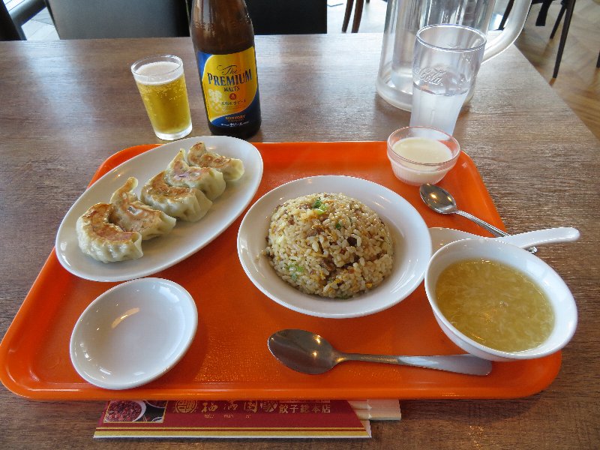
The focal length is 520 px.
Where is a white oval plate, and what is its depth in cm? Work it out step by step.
Position in the image: (181, 232)
Opposite edges: (60, 262), (261, 161)
Size in the image = √((261 - 60)² + (262 - 161)²) = 225 px
Actual size ≈ 20.7 cm
Distance from the camera = focal length × actual size / size in the image = 520 × 20.7 / 225 = 47.8 cm
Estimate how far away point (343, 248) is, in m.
0.433
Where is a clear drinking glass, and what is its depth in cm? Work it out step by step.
Position in the image: (444, 73)
Opposite edges: (429, 126), (457, 25)
Size in the image = √((457 - 429)² + (126 - 25)²) = 105 px
Actual size ≈ 11.7 cm
Distance from the camera = focal length × actual size / size in the image = 520 × 11.7 / 105 = 57.9 cm
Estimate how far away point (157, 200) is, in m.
0.482
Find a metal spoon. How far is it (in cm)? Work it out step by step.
Position in the image: (328, 356)
Opposite edges: (269, 347), (490, 367)
Size in the image = √((490 - 269)² + (367 - 347)²) = 222 px
Actual size ≈ 16.3 cm
Distance from the camera = focal length × actual size / size in the image = 520 × 16.3 / 222 = 38.2 cm
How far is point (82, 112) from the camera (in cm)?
67.0
